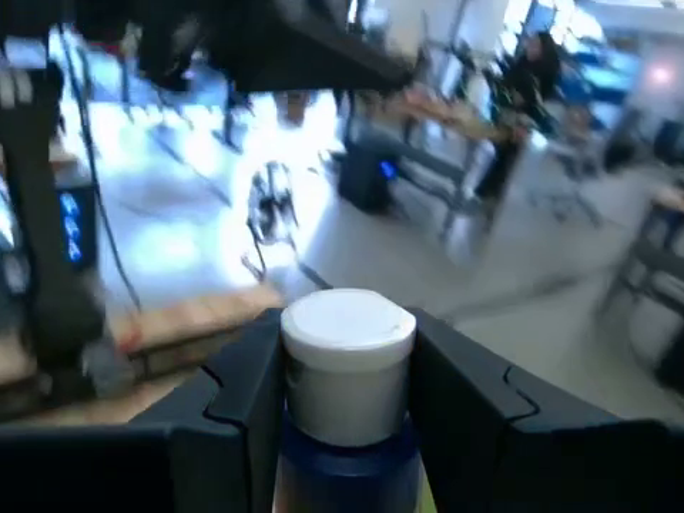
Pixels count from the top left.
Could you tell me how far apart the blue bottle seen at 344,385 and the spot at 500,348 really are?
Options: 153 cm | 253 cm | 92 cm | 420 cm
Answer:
253 cm
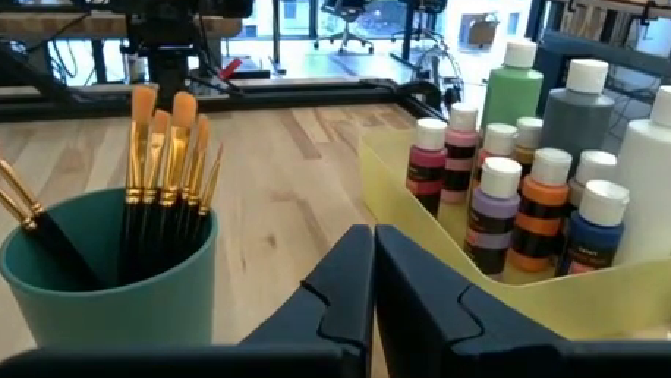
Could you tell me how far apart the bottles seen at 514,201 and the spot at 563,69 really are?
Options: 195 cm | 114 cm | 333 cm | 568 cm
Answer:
333 cm
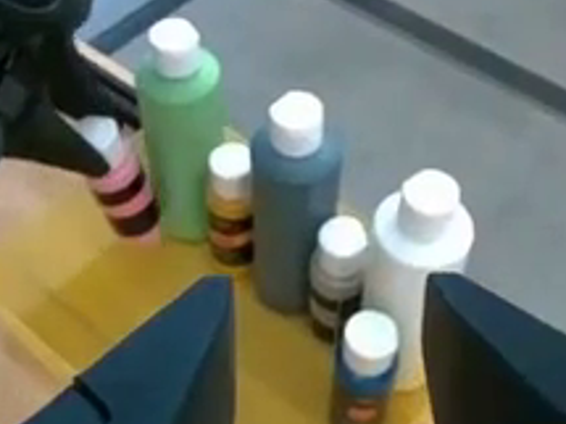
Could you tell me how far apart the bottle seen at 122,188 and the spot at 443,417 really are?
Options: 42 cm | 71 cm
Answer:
42 cm
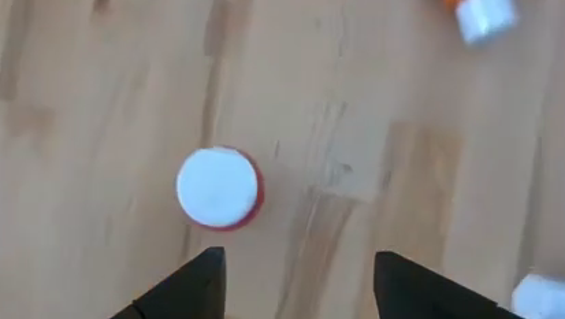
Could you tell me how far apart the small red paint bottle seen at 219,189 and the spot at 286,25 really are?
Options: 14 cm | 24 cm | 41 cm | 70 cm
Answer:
14 cm
